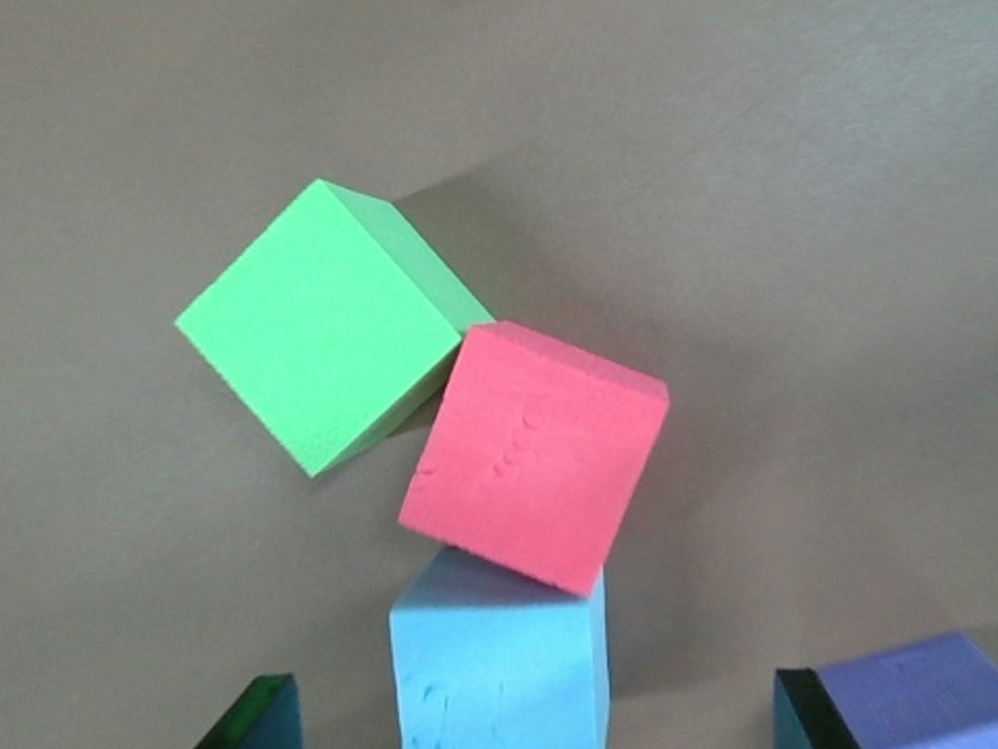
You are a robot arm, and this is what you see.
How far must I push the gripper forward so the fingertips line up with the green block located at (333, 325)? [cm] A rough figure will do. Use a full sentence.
The green block located at (333, 325) lies ahead of the gripper tips, along the gripper axis, by 7cm.

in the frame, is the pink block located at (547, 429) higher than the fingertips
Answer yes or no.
Yes.

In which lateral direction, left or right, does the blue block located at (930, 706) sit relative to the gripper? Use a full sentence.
In this image, the blue block located at (930, 706) sits on the gripper's right.

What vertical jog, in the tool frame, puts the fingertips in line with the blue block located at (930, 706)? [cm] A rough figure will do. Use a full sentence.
The gripper's vertical error to the blue block located at (930, 706), expressed in its own frame, is 5cm down.

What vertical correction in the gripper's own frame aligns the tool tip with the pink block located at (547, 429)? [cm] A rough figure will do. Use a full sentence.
The up/down offset of the pink block located at (547, 429) from the tool axis, in the gripper frame, is 4cm up.

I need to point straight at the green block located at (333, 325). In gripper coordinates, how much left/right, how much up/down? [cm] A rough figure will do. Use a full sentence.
The alignment correction needed for the green block located at (333, 325) in the tool frame is 6cm to the left and 7cm up.

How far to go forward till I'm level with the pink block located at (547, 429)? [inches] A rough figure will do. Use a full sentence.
Depth-wise, along the approach, the pink block located at (547, 429) lies in front of the fingers by 3in.

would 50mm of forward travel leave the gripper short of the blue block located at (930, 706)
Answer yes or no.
yes

